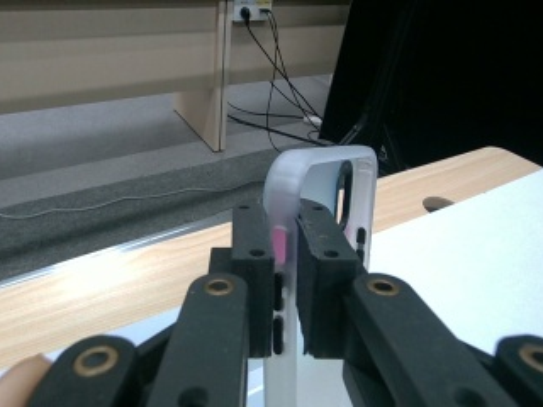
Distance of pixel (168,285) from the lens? 0.33 m
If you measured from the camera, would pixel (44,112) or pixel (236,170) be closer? Pixel (236,170)
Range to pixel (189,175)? 1.62 m
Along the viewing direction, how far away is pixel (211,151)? 1.79 m
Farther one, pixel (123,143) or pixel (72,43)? Pixel (123,143)
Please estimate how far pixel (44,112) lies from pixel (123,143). 0.58 m
